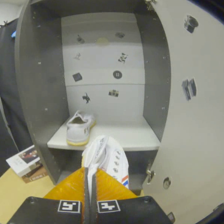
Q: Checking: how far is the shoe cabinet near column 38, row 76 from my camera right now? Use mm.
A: Approx. 314 millimetres.
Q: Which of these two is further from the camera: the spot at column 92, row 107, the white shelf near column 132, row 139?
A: The spot at column 92, row 107.
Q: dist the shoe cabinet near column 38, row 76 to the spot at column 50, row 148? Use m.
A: Approx. 0.286 metres.
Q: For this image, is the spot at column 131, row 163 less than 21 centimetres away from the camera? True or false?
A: False.
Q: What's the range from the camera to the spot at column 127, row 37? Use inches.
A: Approx. 17.7 inches.
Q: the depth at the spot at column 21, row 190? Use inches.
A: Approx. 13.7 inches.
